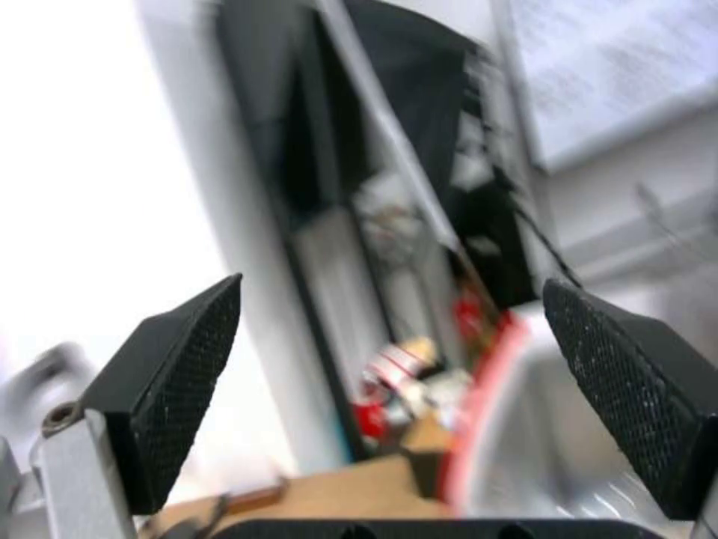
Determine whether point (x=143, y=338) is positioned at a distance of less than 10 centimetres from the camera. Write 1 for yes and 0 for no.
1
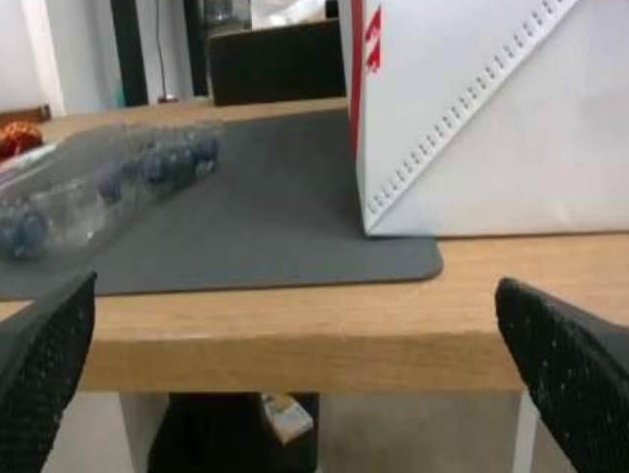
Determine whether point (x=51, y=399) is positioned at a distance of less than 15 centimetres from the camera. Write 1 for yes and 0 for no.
1
